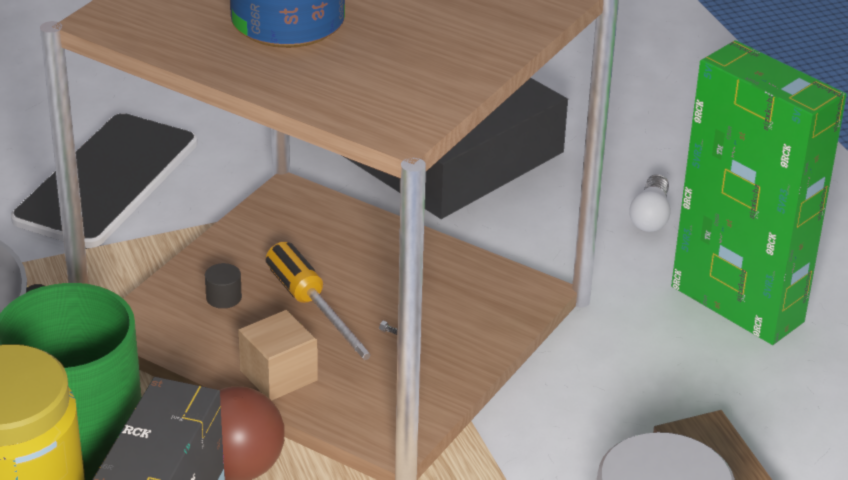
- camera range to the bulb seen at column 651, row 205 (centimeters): 136
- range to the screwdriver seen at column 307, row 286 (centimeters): 127
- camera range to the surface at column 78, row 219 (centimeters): 120
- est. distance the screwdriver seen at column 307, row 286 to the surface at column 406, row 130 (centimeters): 25
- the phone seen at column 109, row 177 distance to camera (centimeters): 140
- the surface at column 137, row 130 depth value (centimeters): 145
